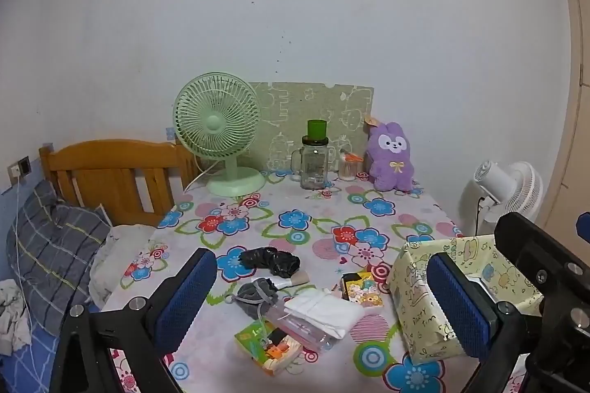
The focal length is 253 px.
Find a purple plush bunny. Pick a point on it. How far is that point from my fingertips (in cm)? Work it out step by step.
Where the fingertips would meet: at (320, 243), depth ≈ 13.1 cm
Purple plush bunny: at (390, 156), depth ≈ 70.3 cm
Forward = object depth - fingertip depth = 70.3 - 13.1 = 57.2 cm
Right of the fingertips ≈ 19.9 cm
Down from the fingertips ≈ -9.6 cm
Straight-line distance = sqrt(forward^2 + right^2 + down^2) = sqrt(57.2^2 + 19.9^2 + (-9.6)^2) = 61.3 cm
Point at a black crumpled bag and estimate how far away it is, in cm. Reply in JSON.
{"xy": [270, 261], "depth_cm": 38.4}
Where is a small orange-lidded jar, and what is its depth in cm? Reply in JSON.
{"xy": [350, 168], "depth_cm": 75.2}
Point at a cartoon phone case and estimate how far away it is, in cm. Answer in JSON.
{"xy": [362, 289], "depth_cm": 34.9}
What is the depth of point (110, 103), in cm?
64.7
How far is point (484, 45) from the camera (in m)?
0.69
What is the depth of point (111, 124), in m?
0.68
